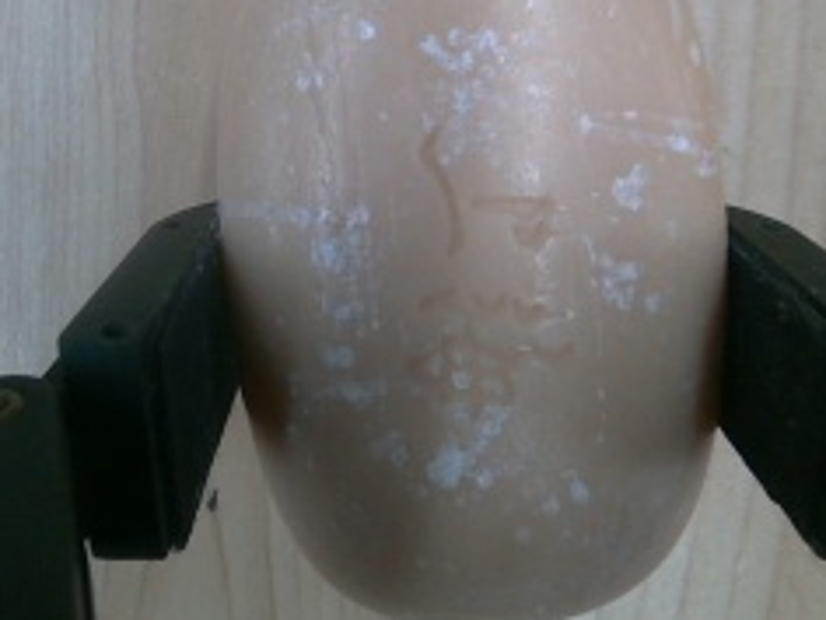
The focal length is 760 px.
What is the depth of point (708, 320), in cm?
8.1
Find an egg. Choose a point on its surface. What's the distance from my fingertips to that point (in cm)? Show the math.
Where the fingertips would meet: pixel (464, 261), depth: about 11.2 cm
Egg: pixel (470, 148), depth: about 7.0 cm
Ahead = object depth - fingertip depth = 7.0 - 11.2 = -4.2 cm
Right of the fingertips: about -0.3 cm
Down from the fingertips: about -1.3 cm
Straight-line distance = sqrt(ahead^2 + right^2 + down^2) = sqrt((-4.2)^2 + (-0.3)^2 + (-1.3)^2) = 4.4 cm
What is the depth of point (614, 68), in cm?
7.3
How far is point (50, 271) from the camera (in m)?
0.126
